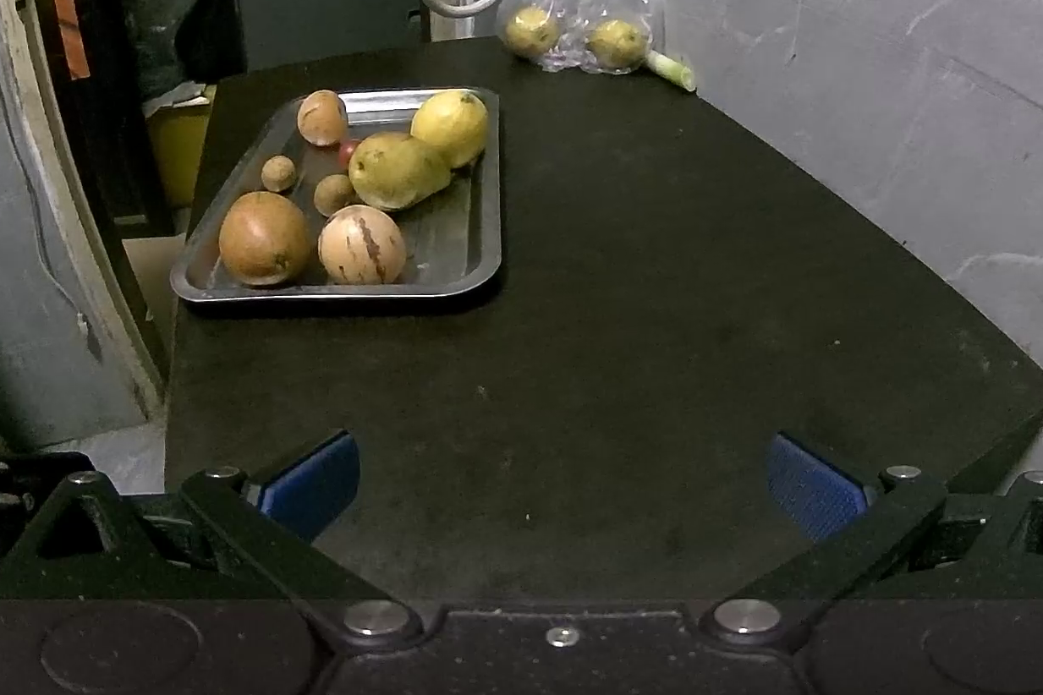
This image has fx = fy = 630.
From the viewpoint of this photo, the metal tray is 38.1 centimetres away.
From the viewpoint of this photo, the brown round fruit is 32.2 centimetres away.
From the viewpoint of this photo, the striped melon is 33.1 centimetres away.
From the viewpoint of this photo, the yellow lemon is 42.3 centimetres away.
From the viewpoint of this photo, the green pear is 38.6 centimetres away.
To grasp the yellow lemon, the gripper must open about 5.4 centimetres.
